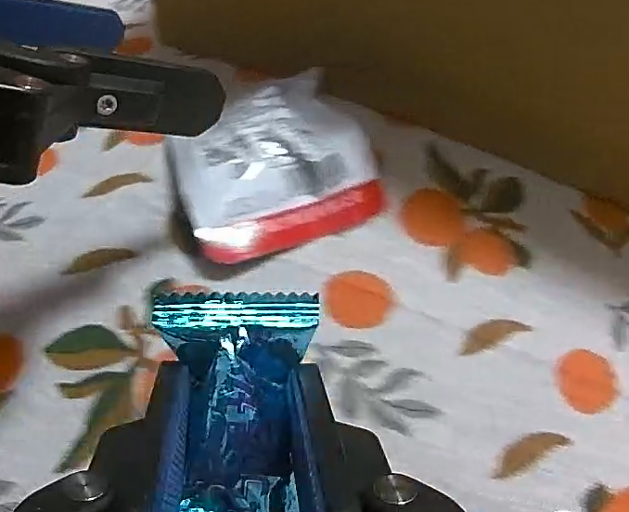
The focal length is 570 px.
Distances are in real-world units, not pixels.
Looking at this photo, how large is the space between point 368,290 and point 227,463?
0.255 feet

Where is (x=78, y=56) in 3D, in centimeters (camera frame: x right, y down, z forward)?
(-5.3, -4.6, 11.8)

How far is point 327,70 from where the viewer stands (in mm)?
224

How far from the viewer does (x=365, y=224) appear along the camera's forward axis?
0.186m

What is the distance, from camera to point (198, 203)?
17.2cm

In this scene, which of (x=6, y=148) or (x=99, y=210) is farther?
(x=99, y=210)

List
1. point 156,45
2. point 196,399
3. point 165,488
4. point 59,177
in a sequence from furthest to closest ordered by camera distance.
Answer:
point 156,45
point 59,177
point 196,399
point 165,488

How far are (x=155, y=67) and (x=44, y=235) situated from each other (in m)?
0.081

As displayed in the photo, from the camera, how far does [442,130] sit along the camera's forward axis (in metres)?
0.217

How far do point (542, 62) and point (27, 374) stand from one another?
187mm

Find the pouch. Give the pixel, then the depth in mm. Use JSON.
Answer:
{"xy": [279, 173], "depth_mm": 180}

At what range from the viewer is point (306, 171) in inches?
7.16

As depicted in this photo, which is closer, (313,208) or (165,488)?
(165,488)

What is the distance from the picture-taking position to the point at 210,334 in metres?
0.116

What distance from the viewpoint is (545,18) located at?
16.1cm

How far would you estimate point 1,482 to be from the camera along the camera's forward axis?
12.2cm

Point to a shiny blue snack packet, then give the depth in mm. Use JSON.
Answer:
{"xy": [237, 433], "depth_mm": 107}

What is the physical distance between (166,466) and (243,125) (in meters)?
0.130

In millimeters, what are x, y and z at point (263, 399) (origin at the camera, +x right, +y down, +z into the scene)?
(-10, 29, 111)
